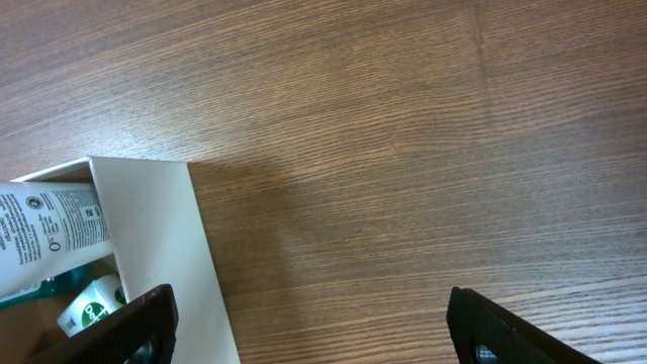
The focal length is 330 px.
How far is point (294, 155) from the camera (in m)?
0.267
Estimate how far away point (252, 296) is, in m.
0.275
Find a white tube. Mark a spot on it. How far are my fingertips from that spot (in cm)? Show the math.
Where the fingertips would meet: pixel (319, 301), depth ≈ 9.5 cm
White tube: pixel (53, 222), depth ≈ 17.6 cm
Forward = object depth - fingertip depth = 17.6 - 9.5 = 8.1 cm
Right of the fingertips ≈ -14.5 cm
Down from the fingertips ≈ -1.2 cm
Total distance = √(forward² + right² + down²) = √(8.1² + (-14.5)² + (-1.2)²) = 16.7 cm
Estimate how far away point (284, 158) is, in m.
0.269
